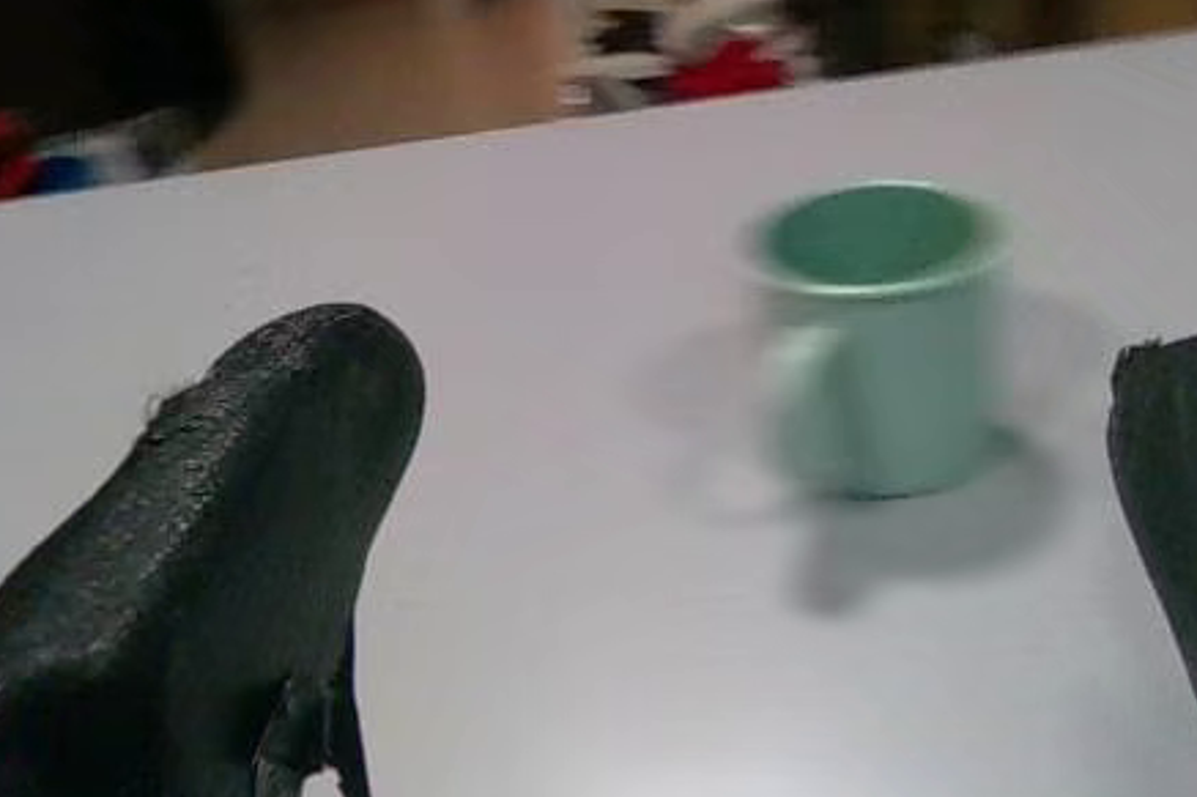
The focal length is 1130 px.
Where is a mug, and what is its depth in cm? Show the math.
Pixel: (872, 417)
Edge pixels: (880, 184), (880, 497)
Apparent span = 497 − 184 = 313 px
Real span ≈ 10.6 cm
Depth = focal length × real span / apparent span = 1130 × 10.6 / 313 = 38.3 cm
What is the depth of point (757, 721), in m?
0.290
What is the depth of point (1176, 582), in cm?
9.0
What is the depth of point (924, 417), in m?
0.353
